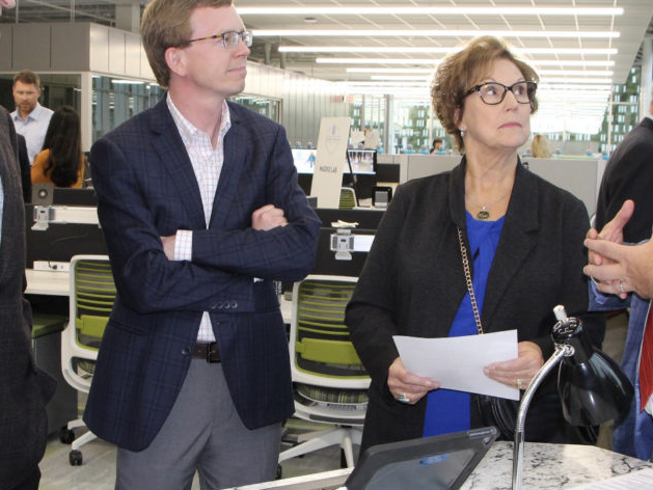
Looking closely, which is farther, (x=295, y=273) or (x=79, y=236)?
(x=79, y=236)

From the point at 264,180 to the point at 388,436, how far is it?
2.22 feet

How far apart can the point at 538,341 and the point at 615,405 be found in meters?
0.65

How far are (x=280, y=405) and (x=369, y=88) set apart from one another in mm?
23899

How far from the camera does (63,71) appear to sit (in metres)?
13.1

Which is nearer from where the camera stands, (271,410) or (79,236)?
(271,410)

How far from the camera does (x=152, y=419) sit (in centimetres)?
189

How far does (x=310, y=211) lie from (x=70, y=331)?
6.80ft

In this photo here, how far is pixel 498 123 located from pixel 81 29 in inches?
473

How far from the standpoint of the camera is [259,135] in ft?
6.95

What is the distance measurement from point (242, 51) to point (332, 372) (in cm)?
183

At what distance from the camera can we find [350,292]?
3.48 metres

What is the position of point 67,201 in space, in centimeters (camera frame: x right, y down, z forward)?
(-146, -24, 495)

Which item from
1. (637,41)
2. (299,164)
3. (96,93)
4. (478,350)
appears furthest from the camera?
(637,41)

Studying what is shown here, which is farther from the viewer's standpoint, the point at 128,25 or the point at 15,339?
the point at 128,25

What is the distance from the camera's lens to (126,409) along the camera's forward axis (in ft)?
6.29

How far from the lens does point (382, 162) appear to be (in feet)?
34.2

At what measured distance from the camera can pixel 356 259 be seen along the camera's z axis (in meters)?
4.13

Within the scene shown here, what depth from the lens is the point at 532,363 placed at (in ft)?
5.47

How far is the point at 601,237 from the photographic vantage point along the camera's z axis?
1.69 metres

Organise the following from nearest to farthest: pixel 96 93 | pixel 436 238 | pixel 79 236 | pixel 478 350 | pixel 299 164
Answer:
pixel 478 350 < pixel 436 238 < pixel 79 236 < pixel 299 164 < pixel 96 93

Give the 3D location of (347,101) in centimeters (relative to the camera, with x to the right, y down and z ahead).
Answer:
(25, -174, 1060)

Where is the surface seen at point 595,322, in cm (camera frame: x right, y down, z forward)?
(60, 17, 194)
